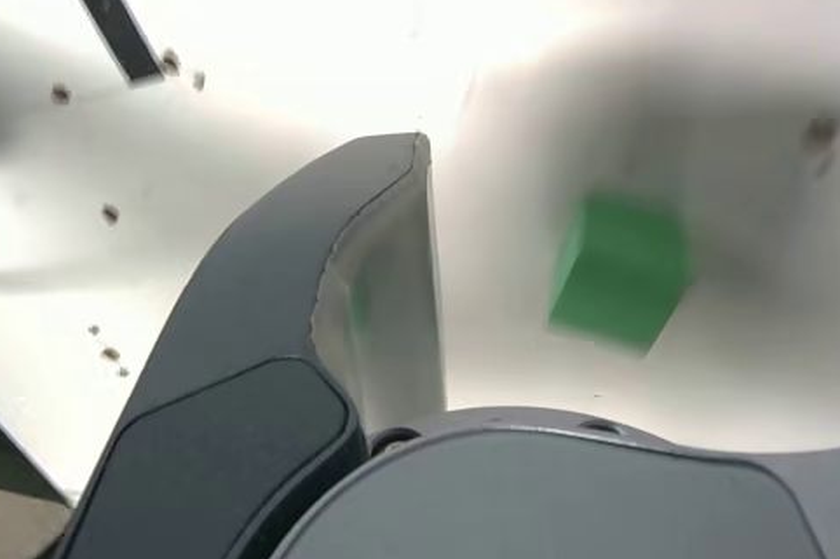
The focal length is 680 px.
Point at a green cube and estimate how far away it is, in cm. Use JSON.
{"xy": [623, 276], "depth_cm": 24.1}
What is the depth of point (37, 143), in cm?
33.1
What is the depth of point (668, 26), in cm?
22.7
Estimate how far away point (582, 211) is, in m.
0.264
